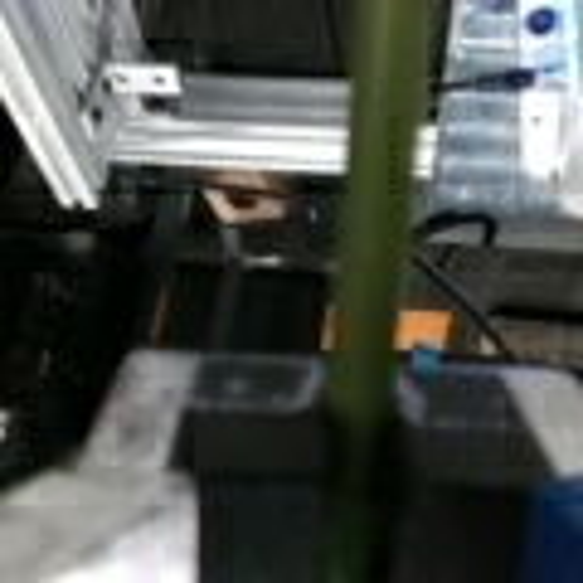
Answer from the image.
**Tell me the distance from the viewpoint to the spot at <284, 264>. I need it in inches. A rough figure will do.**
83 in

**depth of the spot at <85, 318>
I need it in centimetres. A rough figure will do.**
107 cm

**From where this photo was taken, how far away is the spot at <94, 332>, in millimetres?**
1065 mm

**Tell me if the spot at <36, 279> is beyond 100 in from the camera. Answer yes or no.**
no

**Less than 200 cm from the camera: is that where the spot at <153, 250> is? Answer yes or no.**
yes

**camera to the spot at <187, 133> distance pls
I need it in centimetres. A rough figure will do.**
58 cm

